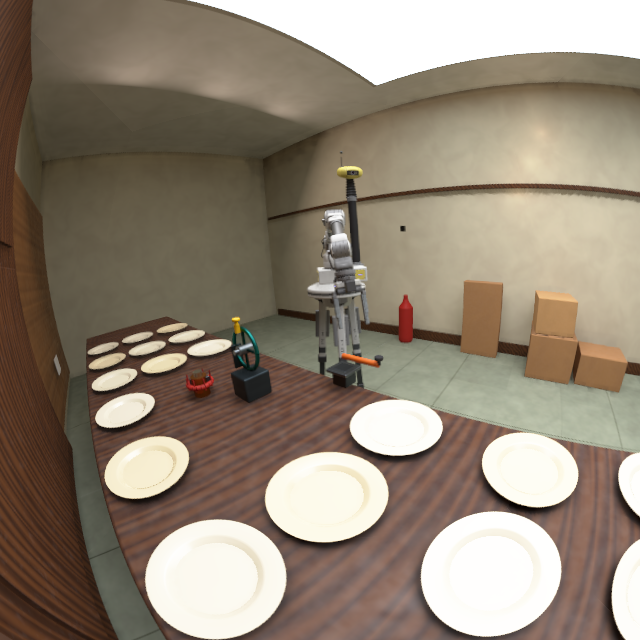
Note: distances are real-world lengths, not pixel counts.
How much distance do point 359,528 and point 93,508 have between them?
5.852 feet

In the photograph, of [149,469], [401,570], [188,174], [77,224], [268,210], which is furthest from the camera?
[268,210]

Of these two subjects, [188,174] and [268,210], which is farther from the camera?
[268,210]

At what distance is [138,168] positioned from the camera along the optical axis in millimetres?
3230

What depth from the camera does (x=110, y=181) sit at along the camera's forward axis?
2.955 meters

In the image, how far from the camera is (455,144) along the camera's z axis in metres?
2.569

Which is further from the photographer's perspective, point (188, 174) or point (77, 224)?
point (188, 174)

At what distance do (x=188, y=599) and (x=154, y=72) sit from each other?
3.306m

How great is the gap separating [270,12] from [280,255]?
13.840ft

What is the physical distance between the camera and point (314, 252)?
14.952 feet

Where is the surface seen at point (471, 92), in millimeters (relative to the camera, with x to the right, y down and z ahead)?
(1795, -2695, 2166)

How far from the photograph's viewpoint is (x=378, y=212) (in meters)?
3.565

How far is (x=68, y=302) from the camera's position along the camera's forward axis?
9.186 ft

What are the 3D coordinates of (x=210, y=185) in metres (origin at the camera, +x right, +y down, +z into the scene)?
(-1.910, -2.346, 4.214)

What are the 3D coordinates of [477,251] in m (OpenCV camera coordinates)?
(1.822, -0.792, 2.803)

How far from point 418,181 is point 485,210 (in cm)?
92.5

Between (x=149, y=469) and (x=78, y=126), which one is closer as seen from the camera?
(x=149, y=469)

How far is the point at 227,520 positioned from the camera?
431 millimetres

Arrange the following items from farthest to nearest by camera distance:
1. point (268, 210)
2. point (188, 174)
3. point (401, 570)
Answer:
point (268, 210) → point (188, 174) → point (401, 570)

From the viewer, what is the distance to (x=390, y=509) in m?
0.460

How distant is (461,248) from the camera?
2.930 meters

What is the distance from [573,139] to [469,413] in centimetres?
303.6

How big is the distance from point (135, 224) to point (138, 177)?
76.6cm
